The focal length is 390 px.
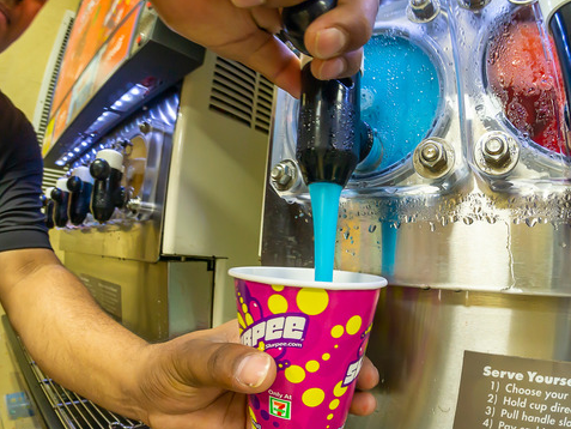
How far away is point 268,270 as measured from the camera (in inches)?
17.5

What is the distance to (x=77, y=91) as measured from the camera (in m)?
1.12

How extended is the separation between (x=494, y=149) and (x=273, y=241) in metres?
0.32

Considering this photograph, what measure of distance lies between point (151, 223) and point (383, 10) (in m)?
0.58

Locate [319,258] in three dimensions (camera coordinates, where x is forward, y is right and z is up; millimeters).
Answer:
(385, 35, -43)

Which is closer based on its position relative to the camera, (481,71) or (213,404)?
(481,71)

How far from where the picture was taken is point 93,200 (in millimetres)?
862

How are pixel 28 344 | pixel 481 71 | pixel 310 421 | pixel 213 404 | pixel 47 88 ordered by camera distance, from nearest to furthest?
1. pixel 310 421
2. pixel 481 71
3. pixel 213 404
4. pixel 28 344
5. pixel 47 88

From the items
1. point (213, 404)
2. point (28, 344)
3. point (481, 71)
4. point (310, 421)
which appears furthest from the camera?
point (28, 344)

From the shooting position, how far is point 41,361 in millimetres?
672

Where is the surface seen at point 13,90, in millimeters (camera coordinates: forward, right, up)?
(2350, -1577, 729)

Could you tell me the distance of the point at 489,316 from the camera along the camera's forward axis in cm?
38

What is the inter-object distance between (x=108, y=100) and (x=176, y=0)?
59cm

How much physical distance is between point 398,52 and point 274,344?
0.39 m

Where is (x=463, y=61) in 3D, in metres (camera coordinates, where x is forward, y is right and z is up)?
(0.43, 0.21, 0.18)

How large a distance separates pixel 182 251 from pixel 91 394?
0.27m

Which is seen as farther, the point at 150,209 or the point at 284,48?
the point at 150,209

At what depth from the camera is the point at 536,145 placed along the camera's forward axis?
1.20ft

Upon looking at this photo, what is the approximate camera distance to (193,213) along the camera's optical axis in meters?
0.78

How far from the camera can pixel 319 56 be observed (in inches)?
13.7

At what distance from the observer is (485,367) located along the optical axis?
374mm

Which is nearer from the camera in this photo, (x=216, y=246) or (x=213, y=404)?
(x=213, y=404)

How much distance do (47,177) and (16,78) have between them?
3.36 feet
